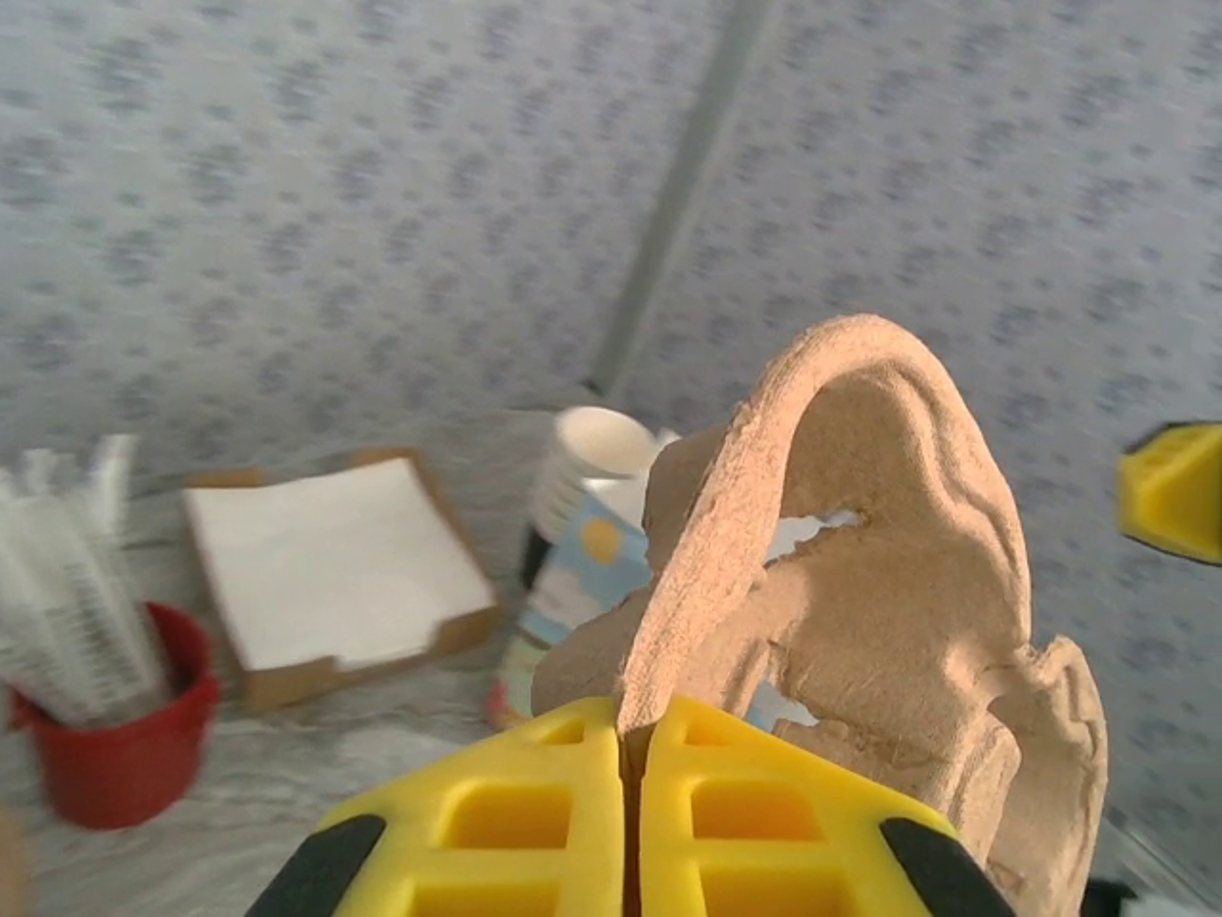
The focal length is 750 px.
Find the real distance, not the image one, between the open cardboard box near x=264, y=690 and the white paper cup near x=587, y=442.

About 12.2 inches.

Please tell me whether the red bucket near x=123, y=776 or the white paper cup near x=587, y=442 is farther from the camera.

The white paper cup.

